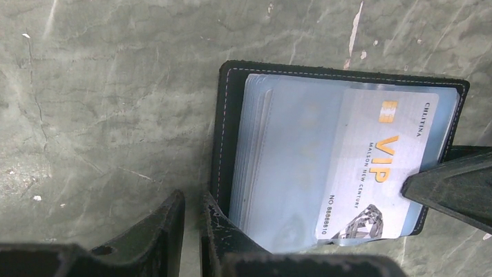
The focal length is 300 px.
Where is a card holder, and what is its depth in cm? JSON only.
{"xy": [235, 70], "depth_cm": 13.5}
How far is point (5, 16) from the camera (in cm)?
10.9
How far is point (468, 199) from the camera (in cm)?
15.2
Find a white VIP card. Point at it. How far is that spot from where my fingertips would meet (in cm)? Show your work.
Where the fingertips would meet: at (190, 195), depth ≈ 14.9 cm
White VIP card: at (385, 118), depth ≈ 15.4 cm
Ahead = object depth - fingertip depth = 15.4 - 14.9 = 0.5 cm
Right of the fingertips ≈ 10.1 cm
Down from the fingertips ≈ -3.9 cm
Total distance = √(ahead² + right² + down²) = √(0.5² + 10.1² + (-3.9)²) = 10.8 cm
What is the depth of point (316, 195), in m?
0.154
